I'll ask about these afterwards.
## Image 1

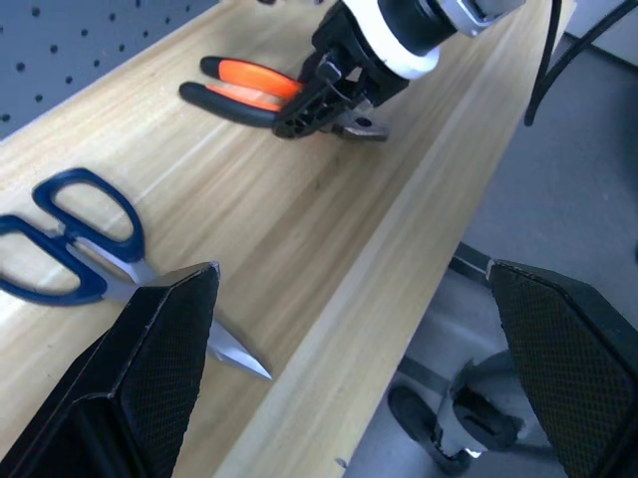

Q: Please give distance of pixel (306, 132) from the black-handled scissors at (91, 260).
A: ~160 mm.
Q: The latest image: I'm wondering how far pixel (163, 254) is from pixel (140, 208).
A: ~36 mm.
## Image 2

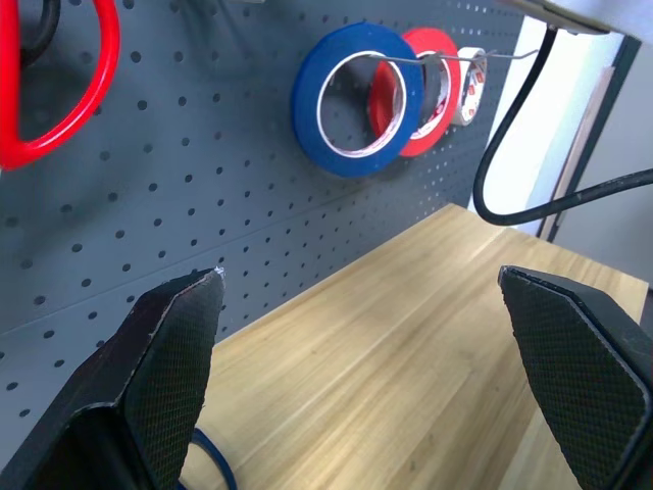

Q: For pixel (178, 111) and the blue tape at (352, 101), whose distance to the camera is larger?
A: The blue tape at (352, 101).
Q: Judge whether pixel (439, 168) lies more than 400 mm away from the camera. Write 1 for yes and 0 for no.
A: 1
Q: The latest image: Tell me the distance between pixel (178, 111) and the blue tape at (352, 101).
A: ~166 mm.
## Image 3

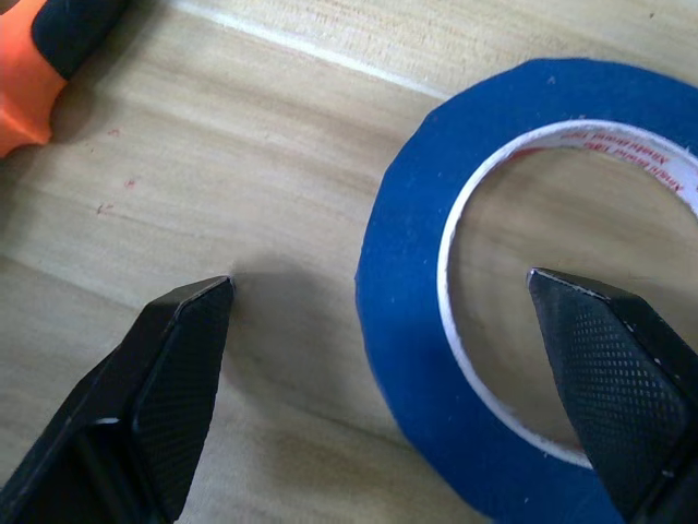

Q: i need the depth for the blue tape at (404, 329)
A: ~96 mm.
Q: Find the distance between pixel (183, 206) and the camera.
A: ~107 mm.
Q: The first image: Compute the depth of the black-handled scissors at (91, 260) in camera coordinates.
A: ~222 mm.
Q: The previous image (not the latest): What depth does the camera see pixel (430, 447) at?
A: ~289 mm.
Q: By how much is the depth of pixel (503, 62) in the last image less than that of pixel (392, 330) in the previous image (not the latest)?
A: 267 mm.
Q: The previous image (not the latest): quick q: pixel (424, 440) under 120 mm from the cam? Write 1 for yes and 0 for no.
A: 0
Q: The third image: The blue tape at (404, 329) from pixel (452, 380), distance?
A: ~15 mm.
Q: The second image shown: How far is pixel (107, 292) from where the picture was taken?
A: ~276 mm.
